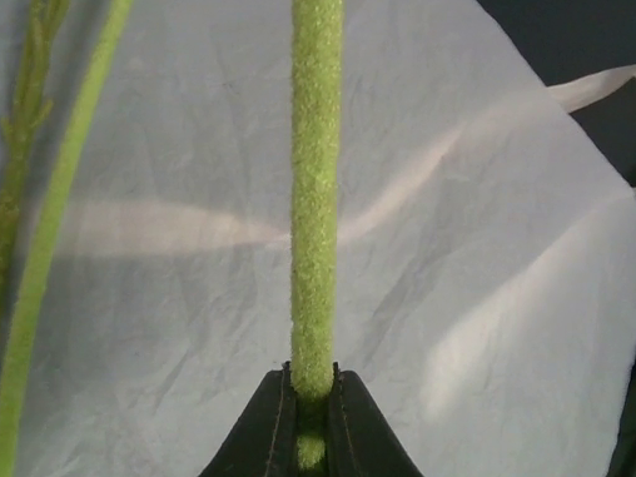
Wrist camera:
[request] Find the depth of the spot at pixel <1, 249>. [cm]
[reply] Estimated at 15.4 centimeters.
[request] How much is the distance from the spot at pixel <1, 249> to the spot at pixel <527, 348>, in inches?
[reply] They're about 9.2 inches apart.
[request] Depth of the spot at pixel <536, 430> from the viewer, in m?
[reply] 0.245 meters or so.
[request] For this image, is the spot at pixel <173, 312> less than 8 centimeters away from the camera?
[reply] no
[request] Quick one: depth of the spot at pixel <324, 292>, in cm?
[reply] The depth is 7.8 centimeters.
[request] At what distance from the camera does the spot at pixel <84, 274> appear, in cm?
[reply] It's 16.6 centimeters away.
